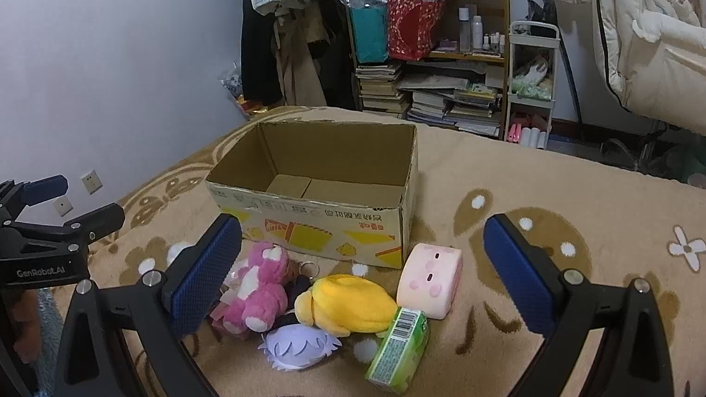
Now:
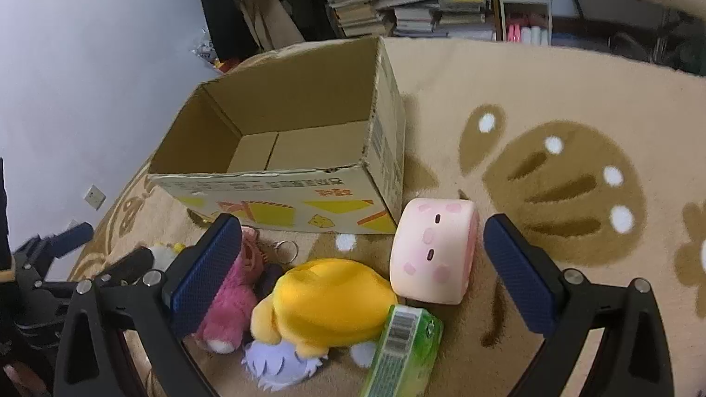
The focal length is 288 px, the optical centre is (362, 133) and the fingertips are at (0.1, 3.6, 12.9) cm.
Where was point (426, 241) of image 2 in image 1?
[427, 268]
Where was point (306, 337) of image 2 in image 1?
[336, 319]
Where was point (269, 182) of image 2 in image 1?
[327, 210]
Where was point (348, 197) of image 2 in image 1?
[379, 231]
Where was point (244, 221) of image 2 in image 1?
[277, 240]
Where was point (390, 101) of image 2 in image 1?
[414, 173]
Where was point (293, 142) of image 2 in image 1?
[327, 189]
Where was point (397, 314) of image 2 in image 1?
[403, 313]
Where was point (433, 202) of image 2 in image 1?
[433, 246]
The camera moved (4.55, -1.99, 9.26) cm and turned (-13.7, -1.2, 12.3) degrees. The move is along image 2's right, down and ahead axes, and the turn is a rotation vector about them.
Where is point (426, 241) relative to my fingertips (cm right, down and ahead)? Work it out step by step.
Match in image 1: (427, 268)
Lens distortion: too large to triangulate
Depth by eye ~ 17.7 cm
Right of the camera ~ 4.2 cm
Down from the camera ~ 7.1 cm
From the fingertips = (right, down, depth) - fingertips = (4.2, 7.1, 17.7) - (0.1, 3.6, 12.9) = (4.1, 3.5, 4.8) cm
Between the fingers? no
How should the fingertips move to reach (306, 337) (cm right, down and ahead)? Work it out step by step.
Match in image 1: (336, 319)
Lens distortion: significant, but it mostly cancels in the depth
Corrected for the turn = (336, 319) rotated by (13.7, 1.2, -12.3) degrees = (373, 234)
Shift in y = 234 - 337 = -103 px
Pixels from centre = 234 - 133 = 101 px
Depth = (focal length * move down - pixels from centre * move ahead) / shift = (288 * (-1.99) - 101 * 9.26) / (-103) = (-573.12 - 935.26) / (-103) = -1508.38 / (-103) = 14.6 cm
Right of the camera ~ -3.6 cm
Down from the camera ~ 13.0 cm
From the fingertips = (right, down, depth) - fingertips = (-3.6, 13.0, 14.6) - (0.1, 3.6, 12.9) = (-3.7, 9.4, 1.7) cm
Between the fingers? no
